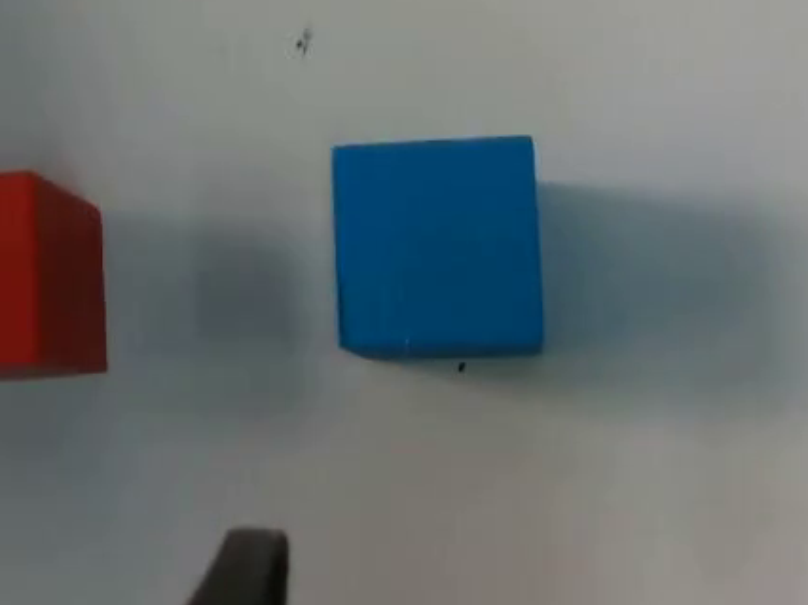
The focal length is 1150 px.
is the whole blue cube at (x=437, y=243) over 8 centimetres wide No
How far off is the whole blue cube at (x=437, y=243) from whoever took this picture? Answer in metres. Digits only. 0.276
